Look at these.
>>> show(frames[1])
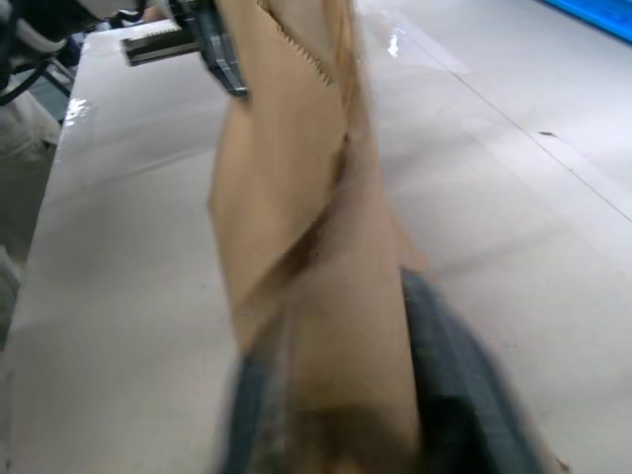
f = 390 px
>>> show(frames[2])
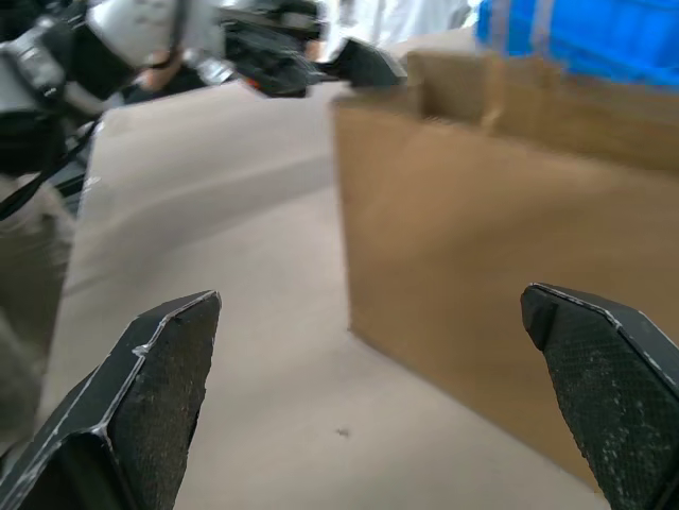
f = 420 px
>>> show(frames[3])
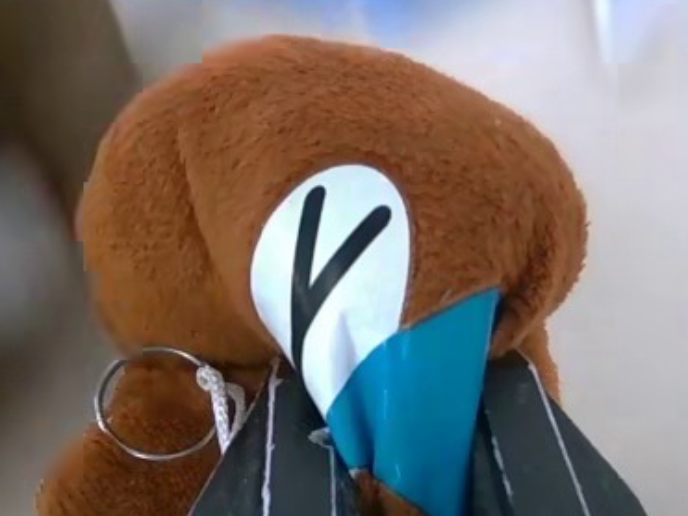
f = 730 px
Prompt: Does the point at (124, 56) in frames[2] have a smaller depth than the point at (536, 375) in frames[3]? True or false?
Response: false

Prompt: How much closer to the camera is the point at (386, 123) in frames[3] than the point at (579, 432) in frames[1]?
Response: 83 mm

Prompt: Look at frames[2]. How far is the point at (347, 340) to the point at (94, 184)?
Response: roughly 354 mm

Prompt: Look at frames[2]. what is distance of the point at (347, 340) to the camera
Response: roughly 264 mm

